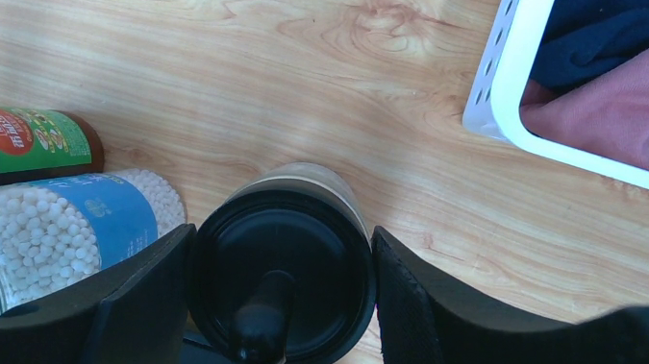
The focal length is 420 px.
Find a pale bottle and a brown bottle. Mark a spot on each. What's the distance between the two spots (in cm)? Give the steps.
Pale bottle: at (284, 278), depth ≈ 12.2 cm
Brown bottle: at (0, 143), depth ≈ 16.8 cm
Difference in the image plane ≈ 12.6 cm
Depth difference = 16.8 - 12.2 = 4.6 cm
Total distance = √(difference in the image plane² + depth difference²) = √(12.6² + 4.6²) = 13.4 cm
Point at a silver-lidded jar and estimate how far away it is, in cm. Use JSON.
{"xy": [19, 230], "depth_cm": 12.7}
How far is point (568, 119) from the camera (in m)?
0.155
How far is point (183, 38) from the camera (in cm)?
23.3
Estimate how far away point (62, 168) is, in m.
0.202
